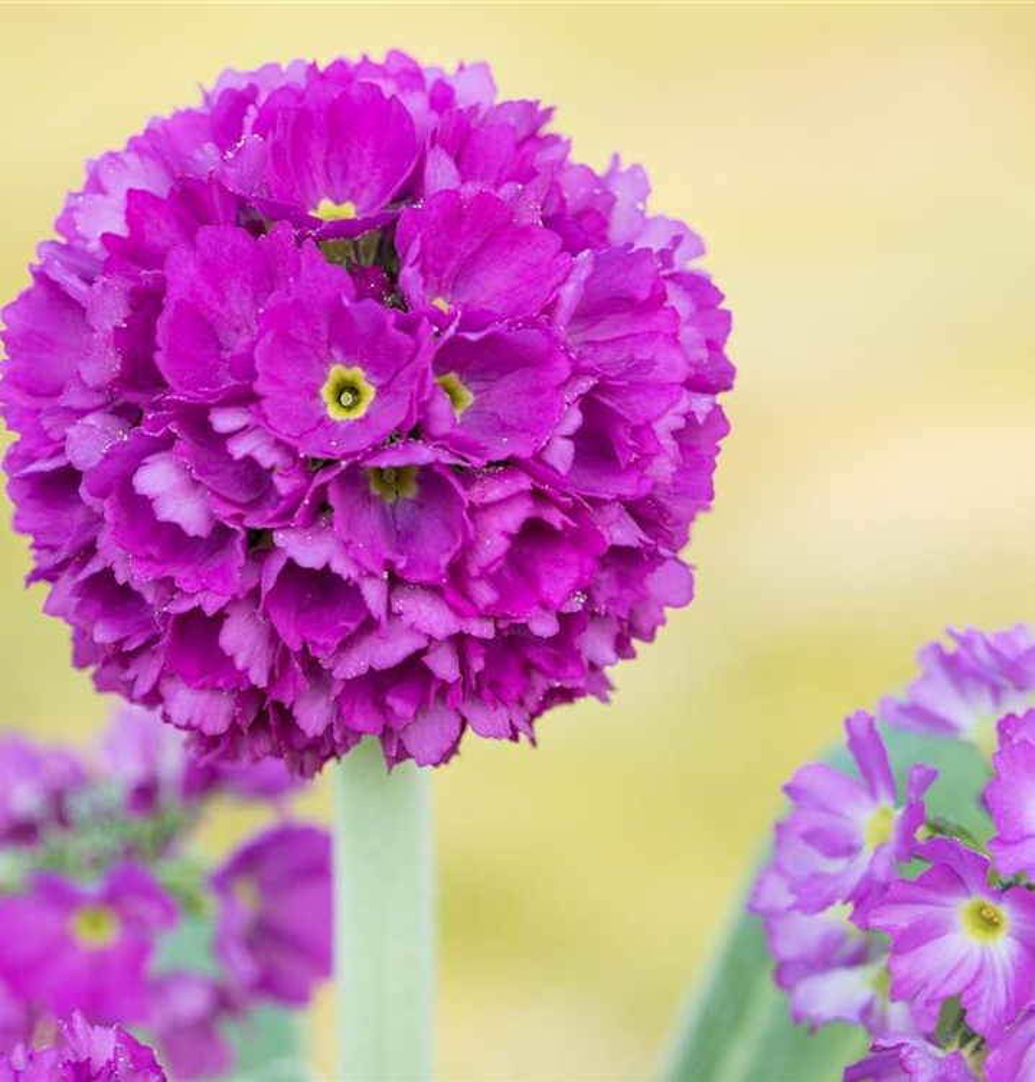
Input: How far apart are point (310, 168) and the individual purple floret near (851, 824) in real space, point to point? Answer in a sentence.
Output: That's roughly 7.2cm.
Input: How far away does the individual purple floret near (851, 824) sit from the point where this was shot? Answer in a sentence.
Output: The depth is 25.4cm.
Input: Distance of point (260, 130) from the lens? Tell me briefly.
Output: 23.5cm.
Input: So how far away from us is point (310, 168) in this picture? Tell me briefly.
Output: Roughly 23.3cm from the viewpoint.
